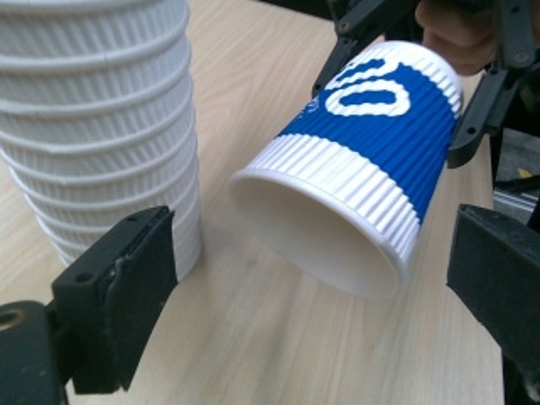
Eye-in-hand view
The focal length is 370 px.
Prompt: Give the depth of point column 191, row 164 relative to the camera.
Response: 17.2 centimeters

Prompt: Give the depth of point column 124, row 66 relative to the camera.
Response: 11.1 centimeters

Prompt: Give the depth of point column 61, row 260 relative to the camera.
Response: 20.8 centimeters

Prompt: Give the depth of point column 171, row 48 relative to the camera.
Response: 12.4 centimeters

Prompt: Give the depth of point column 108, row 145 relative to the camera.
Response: 12.5 centimeters

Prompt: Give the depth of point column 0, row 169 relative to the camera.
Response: 25.3 centimeters

